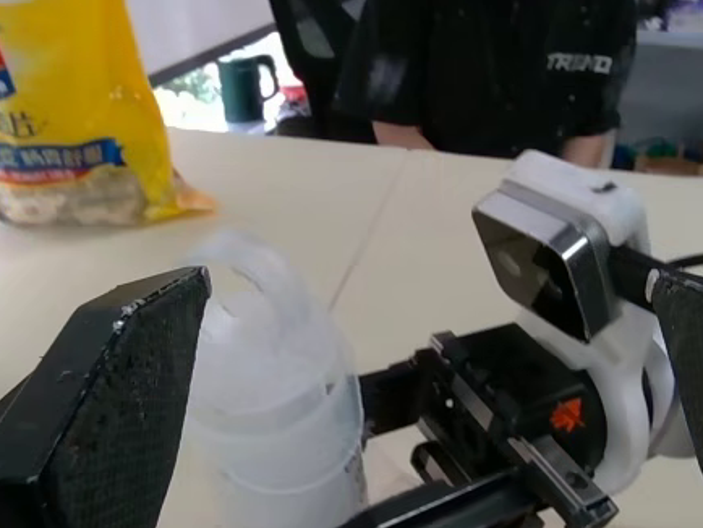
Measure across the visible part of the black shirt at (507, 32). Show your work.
Actual span ~ 41.8 cm
Opposite edges: (367, 3), (630, 59)
Span in pixels = sqrt((630 - 367)**2 + (59 - 3)**2) = 269 px
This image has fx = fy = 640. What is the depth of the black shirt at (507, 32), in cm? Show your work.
Depth = focal length * actual span / span in pixels = 640 * 41.8 / 269 = 99.4 cm
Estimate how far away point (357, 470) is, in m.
0.175
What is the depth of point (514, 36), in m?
0.929
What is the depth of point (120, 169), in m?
0.534
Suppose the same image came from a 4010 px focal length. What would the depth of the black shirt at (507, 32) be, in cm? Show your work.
Depth = focal length * actual span / span in pixels = 4010 * 41.8 / 269 = 623.1 cm
